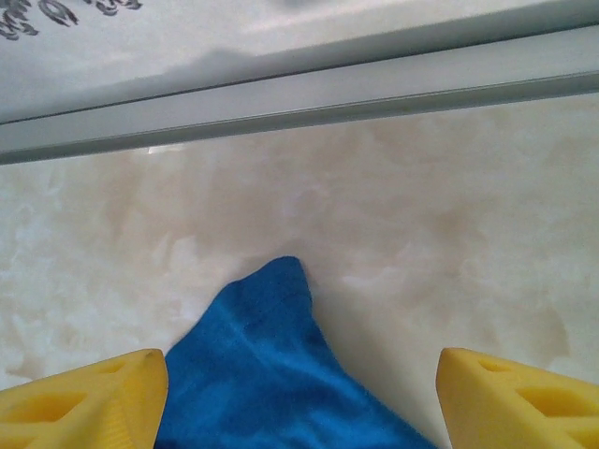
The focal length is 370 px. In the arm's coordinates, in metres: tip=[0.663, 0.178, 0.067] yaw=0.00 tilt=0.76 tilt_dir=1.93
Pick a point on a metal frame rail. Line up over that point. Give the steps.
Metal frame rail: pixel (299, 89)
Going straight down, the gripper lands at: (336, 355)
Error right in the image ≈ -0.015 m
Error up in the image ≈ 0.116 m
Image right, in the arm's axes = (cos(yaw), sin(yaw)) = (cos(0.00), sin(0.00)) = (1.000, 0.000)
Image up, in the arm's axes = (-sin(yaw), cos(yaw)) = (0.000, 1.000)
Move = error right · image right + error up · image up = -0.015 · (1.000, 0.000) + 0.116 · (0.000, 1.000) = (-0.015, 0.116) m
Target = tip + move = (0.663, 0.178) + (-0.015, 0.116) = (0.648, 0.294) m
Length of the move = √((-0.015)² + 0.116²) = 0.117 m
Lined up to begin with (within 0.02 m)? 0.117 ≥ 0.02, so no
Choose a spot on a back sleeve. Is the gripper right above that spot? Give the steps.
Back sleeve: pixel (271, 374)
Going straight down, the gripper lands at: (336, 355)
Error right in the image ≈ -0.024 m
Error up in the image ≈ -0.007 m
Image right, in the arm's axes = (cos(yaw), sin(yaw)) = (cos(0.00), sin(0.00)) = (1.000, 0.000)
Image up, in the arm's axes = (-sin(yaw), cos(yaw)) = (0.000, 1.000)
Move = error right · image right + error up · image up = -0.024 · (1.000, 0.000) + (-0.007) · (0.000, 1.000) = (-0.024, -0.007) m
Target = tip + move = (0.663, 0.178) + (-0.024, -0.007) = (0.639, 0.171) m
Length of the move = √((-0.024)² + (-0.007)²) = 0.025 m
Lined up (within 0.02 m)? 0.025 ≥ 0.02, so no
